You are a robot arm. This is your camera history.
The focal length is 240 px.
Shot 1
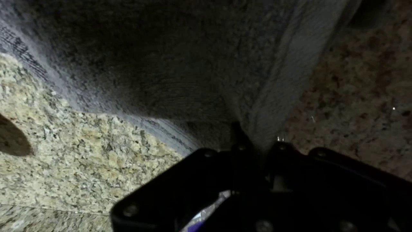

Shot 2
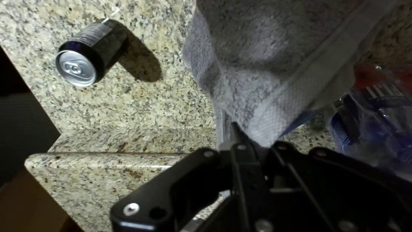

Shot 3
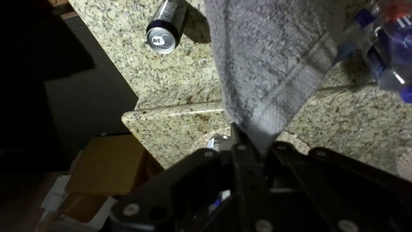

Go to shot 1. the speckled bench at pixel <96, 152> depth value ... 30 centimeters
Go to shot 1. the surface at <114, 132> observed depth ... 28 centimeters
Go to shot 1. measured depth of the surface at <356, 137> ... 25 centimeters
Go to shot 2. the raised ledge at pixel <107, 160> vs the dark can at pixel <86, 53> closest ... the dark can
